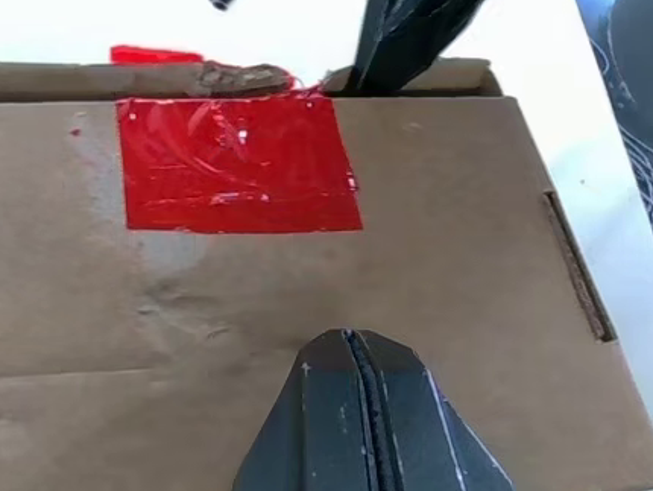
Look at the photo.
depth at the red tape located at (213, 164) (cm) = 10
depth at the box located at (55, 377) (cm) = 9
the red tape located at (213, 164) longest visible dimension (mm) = 41
